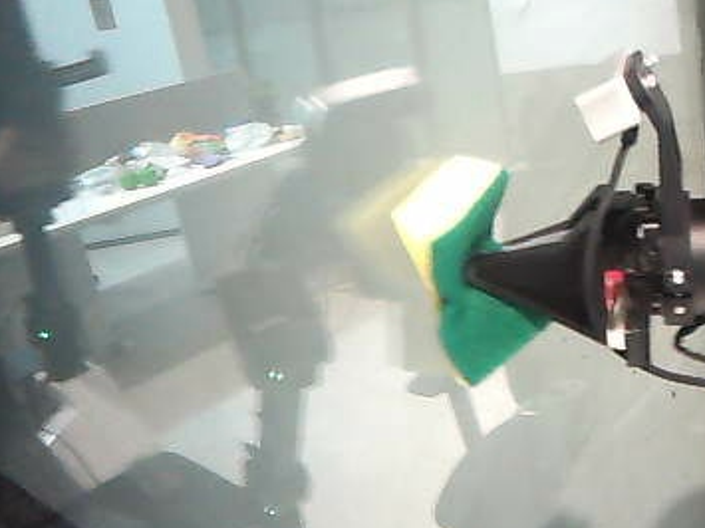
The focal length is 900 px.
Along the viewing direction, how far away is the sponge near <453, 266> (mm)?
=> 474 mm
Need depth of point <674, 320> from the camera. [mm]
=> 428 mm
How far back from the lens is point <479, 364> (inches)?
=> 19.1 in
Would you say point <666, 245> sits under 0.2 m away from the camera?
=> No
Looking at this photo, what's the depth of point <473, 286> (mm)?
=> 479 mm
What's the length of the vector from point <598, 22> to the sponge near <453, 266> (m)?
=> 0.314 m
